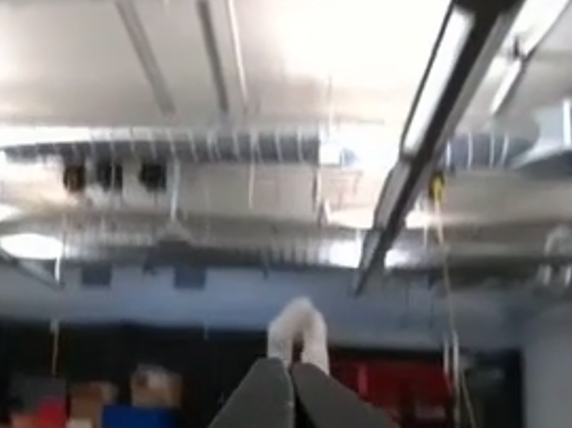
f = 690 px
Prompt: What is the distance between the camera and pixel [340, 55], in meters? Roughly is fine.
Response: 3.41 m

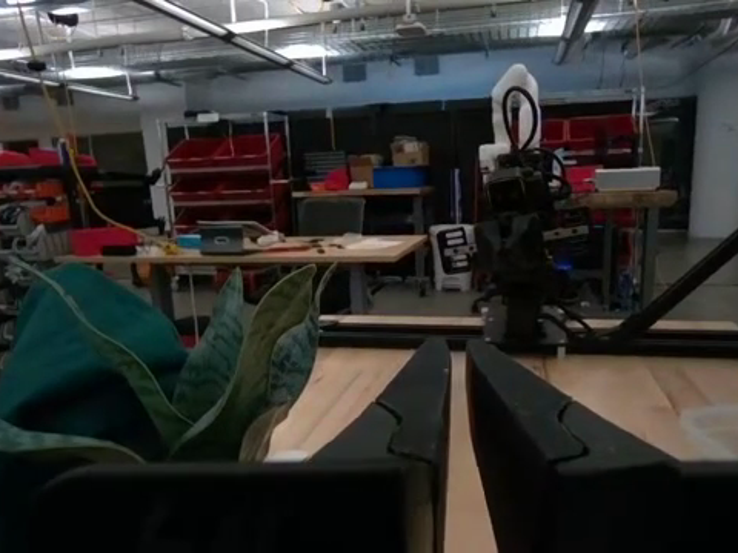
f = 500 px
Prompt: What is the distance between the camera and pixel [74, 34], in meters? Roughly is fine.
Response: 4.91 m

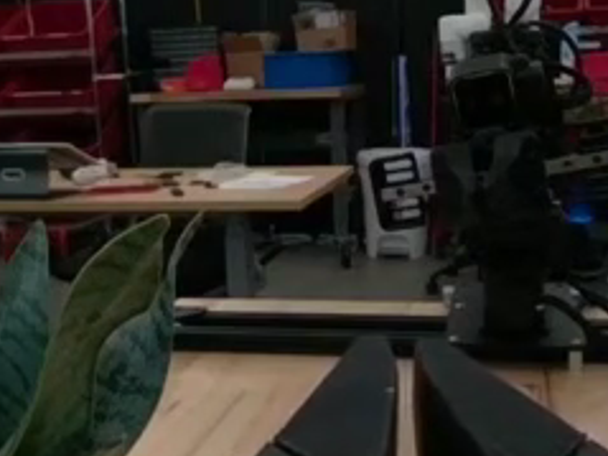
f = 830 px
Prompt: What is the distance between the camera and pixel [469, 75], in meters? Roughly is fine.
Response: 0.63 m

